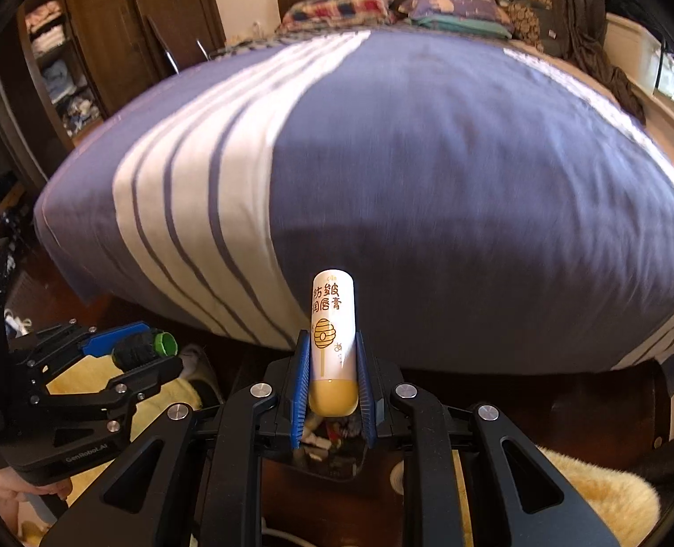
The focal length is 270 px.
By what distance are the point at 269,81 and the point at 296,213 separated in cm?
23.1

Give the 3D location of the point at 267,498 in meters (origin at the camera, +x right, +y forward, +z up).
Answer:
(-0.138, 0.402, -0.460)

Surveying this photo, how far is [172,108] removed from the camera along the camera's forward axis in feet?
1.00

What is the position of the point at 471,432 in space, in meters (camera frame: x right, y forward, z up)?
(0.039, 0.062, -0.046)

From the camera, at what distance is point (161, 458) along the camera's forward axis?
45 mm

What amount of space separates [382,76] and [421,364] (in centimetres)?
30.3

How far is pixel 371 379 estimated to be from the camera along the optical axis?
8.5 cm

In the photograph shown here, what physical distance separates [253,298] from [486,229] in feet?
0.65

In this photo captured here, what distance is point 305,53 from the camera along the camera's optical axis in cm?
41.6

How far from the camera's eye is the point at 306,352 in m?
0.10

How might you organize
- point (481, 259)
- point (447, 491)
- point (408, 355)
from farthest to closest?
1. point (408, 355)
2. point (481, 259)
3. point (447, 491)

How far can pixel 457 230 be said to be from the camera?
14.4 centimetres

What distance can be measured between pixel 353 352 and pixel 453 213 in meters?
0.09

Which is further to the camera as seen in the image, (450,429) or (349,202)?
(349,202)

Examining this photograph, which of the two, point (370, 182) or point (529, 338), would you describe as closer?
point (370, 182)

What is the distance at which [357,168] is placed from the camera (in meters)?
0.15

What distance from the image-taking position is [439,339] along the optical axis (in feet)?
0.74

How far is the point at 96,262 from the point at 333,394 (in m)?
0.40

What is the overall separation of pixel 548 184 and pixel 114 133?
2.094ft

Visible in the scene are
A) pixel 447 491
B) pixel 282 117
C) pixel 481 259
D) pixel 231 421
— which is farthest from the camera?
pixel 282 117

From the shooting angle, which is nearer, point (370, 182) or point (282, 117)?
point (370, 182)

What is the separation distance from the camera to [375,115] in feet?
0.53

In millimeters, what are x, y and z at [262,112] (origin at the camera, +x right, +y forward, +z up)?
(-58, 184, 128)
